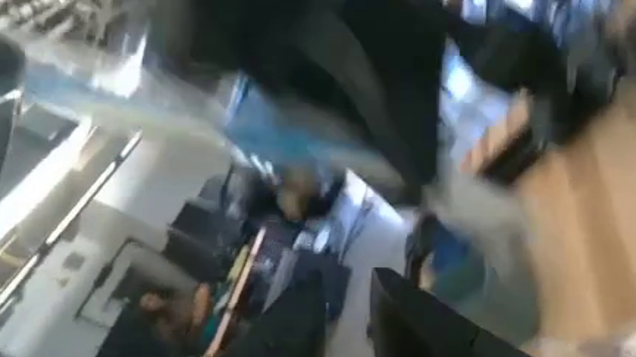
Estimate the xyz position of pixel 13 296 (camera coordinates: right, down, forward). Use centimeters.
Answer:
(-231.2, 89.2, 349.9)

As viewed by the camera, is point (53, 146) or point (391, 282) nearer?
point (391, 282)

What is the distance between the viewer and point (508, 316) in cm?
48.0

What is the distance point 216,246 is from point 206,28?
13.715ft

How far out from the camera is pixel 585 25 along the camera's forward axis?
2.015 feet

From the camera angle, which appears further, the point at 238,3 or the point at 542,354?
the point at 542,354

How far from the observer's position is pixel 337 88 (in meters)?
0.198

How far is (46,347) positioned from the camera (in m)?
3.430

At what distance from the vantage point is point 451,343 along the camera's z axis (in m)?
0.068

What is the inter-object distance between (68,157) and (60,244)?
72.3 centimetres

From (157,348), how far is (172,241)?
95.1 cm

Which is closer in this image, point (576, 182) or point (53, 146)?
point (576, 182)

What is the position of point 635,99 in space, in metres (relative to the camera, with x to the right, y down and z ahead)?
(0.353, -0.088, 0.537)

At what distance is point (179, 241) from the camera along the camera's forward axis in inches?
163.00

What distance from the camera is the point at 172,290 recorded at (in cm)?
388.1

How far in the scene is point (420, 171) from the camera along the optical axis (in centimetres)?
15.8

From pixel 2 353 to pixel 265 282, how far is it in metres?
2.005

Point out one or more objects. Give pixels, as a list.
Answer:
- pale blue wrapped toothbrush [153, 93]
